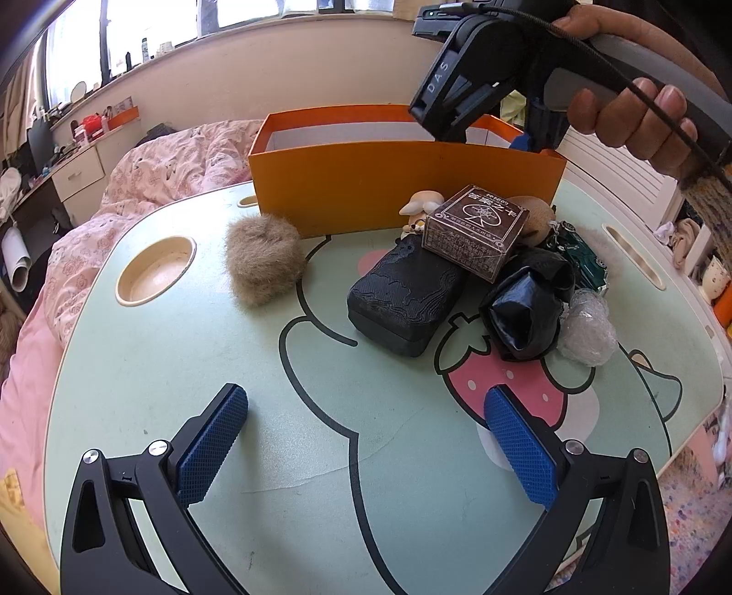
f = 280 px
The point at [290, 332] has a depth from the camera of 14.7 centimeters.
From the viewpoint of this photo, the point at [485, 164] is 17.2 centimeters away.
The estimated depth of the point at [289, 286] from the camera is 16.3 centimeters.
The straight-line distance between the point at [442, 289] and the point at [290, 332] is 8.1 centimeters.
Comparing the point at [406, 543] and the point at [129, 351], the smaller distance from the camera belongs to the point at [406, 543].
